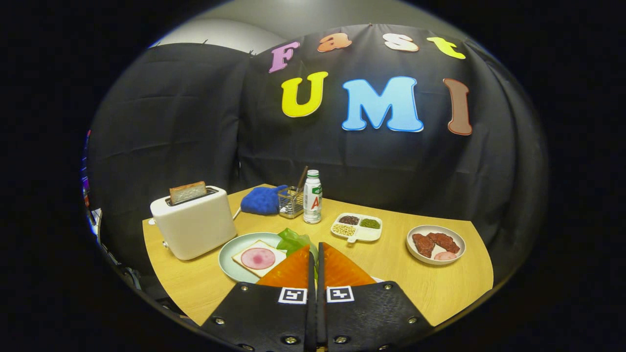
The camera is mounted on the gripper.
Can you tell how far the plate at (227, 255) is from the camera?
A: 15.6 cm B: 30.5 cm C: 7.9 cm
B
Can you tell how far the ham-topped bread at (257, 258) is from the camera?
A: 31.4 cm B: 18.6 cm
A
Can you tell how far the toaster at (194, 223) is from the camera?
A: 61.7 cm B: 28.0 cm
B
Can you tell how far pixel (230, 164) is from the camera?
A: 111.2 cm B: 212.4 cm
A
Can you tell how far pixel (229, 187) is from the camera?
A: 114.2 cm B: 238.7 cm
A
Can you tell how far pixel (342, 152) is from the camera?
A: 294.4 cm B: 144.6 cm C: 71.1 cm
C
